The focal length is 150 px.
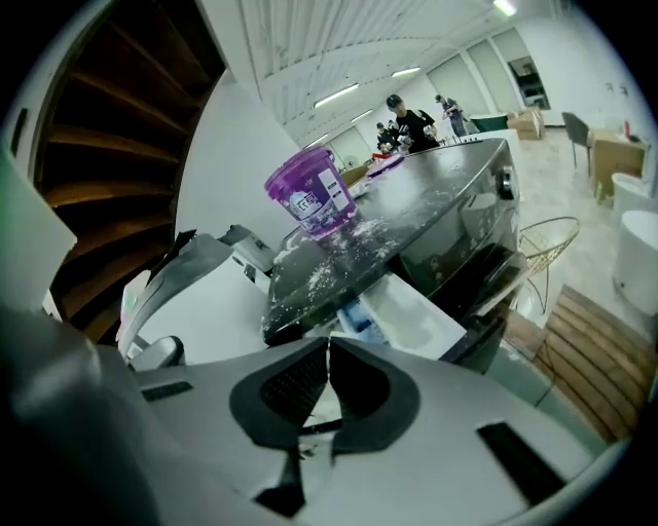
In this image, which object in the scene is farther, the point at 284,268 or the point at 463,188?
the point at 284,268

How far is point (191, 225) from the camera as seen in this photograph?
1189mm

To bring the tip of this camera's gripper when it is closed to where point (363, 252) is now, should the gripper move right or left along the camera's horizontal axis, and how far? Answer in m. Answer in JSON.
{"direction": "right", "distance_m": 0.051}

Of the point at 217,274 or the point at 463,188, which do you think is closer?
the point at 463,188

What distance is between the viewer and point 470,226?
16.8 centimetres

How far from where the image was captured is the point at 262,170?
1.242m

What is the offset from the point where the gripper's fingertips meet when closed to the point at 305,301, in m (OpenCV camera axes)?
(-0.021, -0.001, 0.084)

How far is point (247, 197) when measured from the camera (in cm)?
127.7

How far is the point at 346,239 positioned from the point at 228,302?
1.114 ft

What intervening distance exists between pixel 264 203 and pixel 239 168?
406 millimetres

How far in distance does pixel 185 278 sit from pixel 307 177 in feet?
1.205

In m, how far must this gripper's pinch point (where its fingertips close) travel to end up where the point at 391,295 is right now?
0.111

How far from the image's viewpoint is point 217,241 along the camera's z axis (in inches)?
20.17

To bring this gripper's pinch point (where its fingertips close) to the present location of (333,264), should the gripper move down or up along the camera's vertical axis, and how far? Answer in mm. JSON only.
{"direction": "up", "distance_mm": 47}

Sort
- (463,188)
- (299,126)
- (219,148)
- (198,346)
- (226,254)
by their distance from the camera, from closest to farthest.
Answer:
(463,188) → (198,346) → (226,254) → (219,148) → (299,126)

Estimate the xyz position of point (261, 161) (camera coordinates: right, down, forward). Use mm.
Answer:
(-609, -900, 1214)

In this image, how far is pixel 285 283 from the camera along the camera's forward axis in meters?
0.279

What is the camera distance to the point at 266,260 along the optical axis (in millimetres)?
1080

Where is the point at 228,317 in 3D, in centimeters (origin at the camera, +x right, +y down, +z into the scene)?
(-25.4, 14.8, 34.3)

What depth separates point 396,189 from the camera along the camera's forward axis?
288 millimetres

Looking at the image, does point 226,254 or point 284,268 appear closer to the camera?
point 284,268

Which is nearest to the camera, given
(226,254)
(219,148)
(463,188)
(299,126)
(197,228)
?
(463,188)

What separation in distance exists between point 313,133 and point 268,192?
195.76 inches

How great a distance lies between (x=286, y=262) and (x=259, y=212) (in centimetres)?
121.5

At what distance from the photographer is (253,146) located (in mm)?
1140

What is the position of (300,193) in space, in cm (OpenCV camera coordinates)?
(-5.2, -12.7, 27.9)

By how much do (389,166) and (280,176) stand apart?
1.338ft
